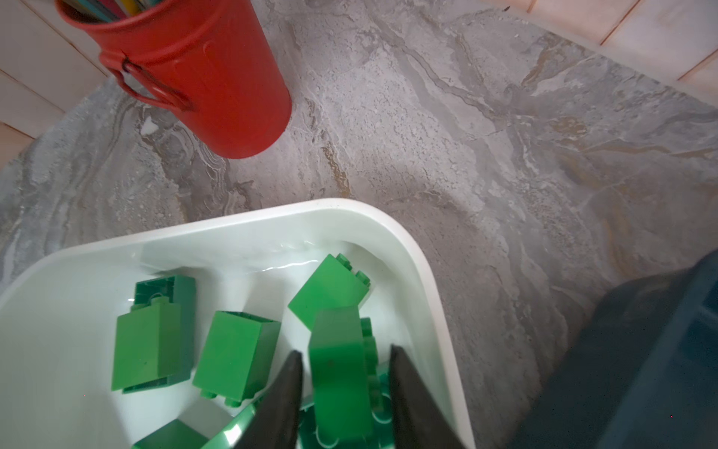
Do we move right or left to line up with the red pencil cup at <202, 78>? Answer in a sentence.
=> In this image, the red pencil cup at <202, 78> sits on the gripper's left.
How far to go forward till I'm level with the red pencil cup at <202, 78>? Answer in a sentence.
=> The fingertips would draw even with the red pencil cup at <202, 78> after a forward move of 11.3 cm.
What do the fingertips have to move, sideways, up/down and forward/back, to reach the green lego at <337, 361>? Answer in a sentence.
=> The end effector reaches the green lego at <337, 361> with its fingertips after moving 0.1 cm to the left, 1.3 cm up and 0.8 cm back.
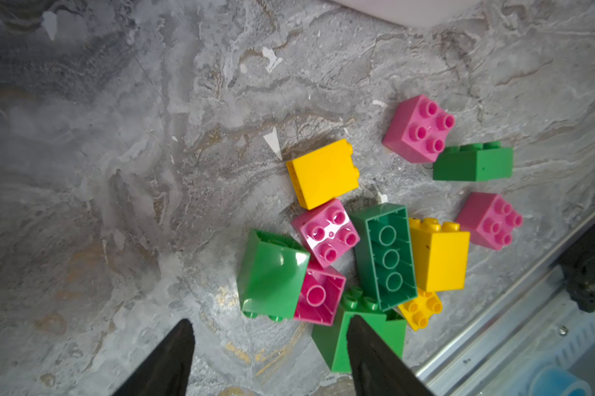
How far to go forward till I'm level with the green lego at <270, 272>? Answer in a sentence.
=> The fingertips would draw even with the green lego at <270, 272> after a forward move of 3.5 cm.
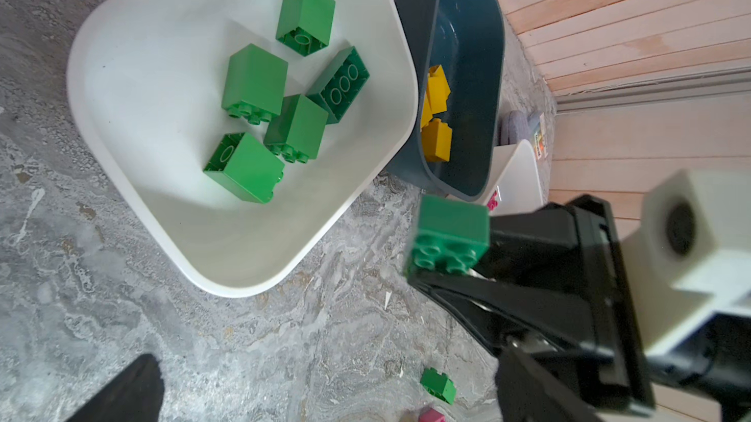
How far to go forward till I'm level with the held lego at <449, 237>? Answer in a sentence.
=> The fingertips would draw even with the held lego at <449, 237> after a forward move of 6.5 cm.
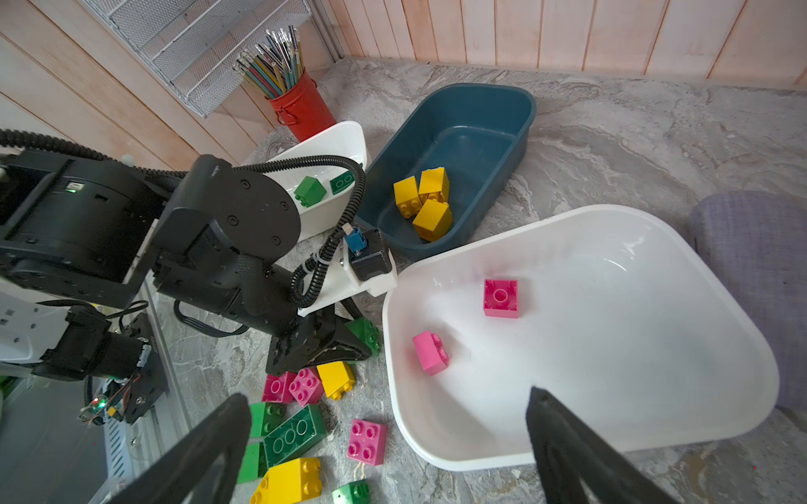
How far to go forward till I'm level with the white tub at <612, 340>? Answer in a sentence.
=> The fingertips would draw even with the white tub at <612, 340> after a forward move of 12.3 cm.
